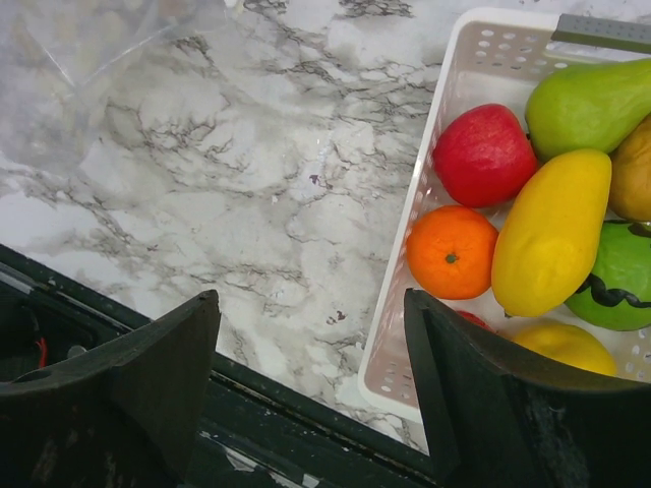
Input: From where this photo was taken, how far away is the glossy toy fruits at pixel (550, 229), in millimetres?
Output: Depth: 250 millimetres.
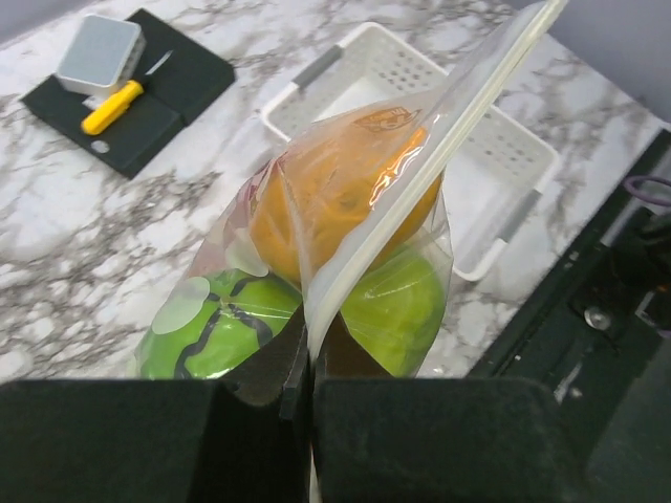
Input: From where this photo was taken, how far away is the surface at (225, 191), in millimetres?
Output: Depth: 502 millimetres.
